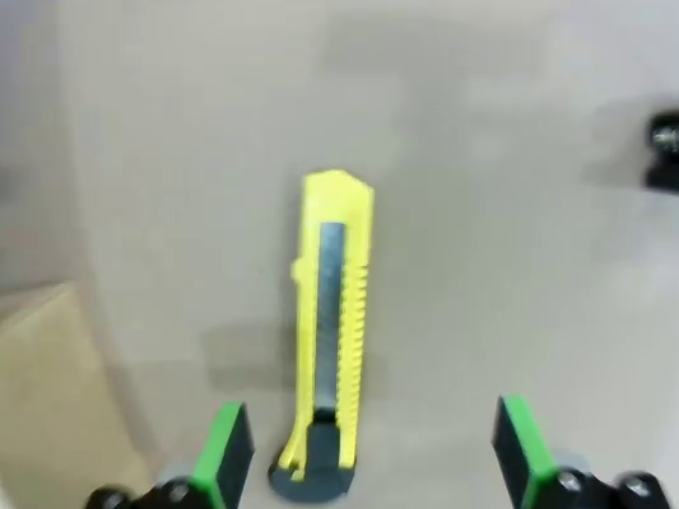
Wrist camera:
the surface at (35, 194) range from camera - 0.160 m
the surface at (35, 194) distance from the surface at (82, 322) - 0.057 m
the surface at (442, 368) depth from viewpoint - 0.179 m
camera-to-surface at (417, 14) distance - 0.144 m
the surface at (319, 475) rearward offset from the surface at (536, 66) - 0.034 m
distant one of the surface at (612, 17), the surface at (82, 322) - The surface at (82, 322)
